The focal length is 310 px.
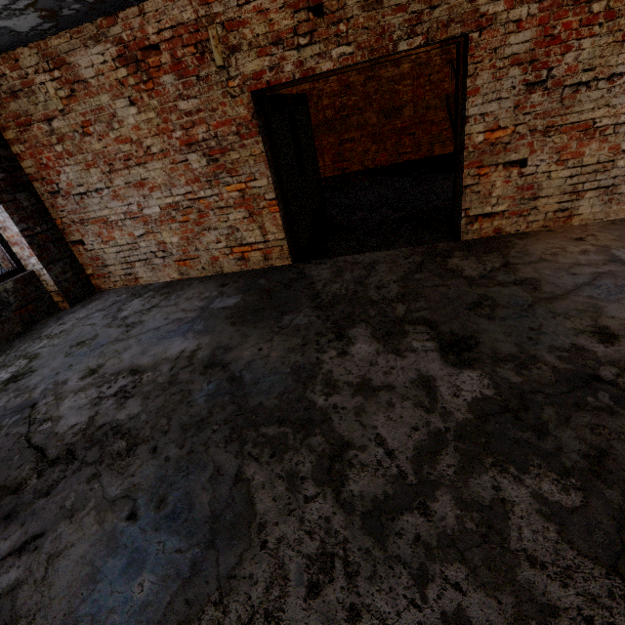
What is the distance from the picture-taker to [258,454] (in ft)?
6.47

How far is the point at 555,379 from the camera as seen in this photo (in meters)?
2.02

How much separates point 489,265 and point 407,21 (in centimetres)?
267

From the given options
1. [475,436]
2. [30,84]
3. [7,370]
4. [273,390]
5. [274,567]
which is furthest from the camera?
[30,84]

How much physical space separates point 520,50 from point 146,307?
5330 mm

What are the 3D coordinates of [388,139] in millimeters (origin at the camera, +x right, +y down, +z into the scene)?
(2785, -6379, 11500)

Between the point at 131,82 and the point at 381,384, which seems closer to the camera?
the point at 381,384

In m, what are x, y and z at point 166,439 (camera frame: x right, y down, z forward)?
(-1.04, 0.91, 2.22)

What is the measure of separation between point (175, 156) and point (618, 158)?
212 inches

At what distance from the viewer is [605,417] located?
173 centimetres

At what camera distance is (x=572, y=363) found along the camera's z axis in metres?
2.10

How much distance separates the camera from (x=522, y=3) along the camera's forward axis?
303 cm

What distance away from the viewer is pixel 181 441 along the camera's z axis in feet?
7.16

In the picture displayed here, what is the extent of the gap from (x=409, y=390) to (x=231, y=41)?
4.10m

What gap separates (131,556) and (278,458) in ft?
2.83

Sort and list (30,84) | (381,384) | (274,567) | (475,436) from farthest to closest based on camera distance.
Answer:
(30,84), (381,384), (475,436), (274,567)

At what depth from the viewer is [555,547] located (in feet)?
4.27

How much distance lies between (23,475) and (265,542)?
75.8 inches

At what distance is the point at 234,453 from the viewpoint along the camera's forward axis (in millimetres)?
2012

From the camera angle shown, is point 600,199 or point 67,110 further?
point 67,110

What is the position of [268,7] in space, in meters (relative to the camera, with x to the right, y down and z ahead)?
(-0.47, -3.21, 3.29)

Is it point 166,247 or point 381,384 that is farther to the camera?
point 166,247

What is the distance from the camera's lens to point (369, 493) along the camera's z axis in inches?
64.3
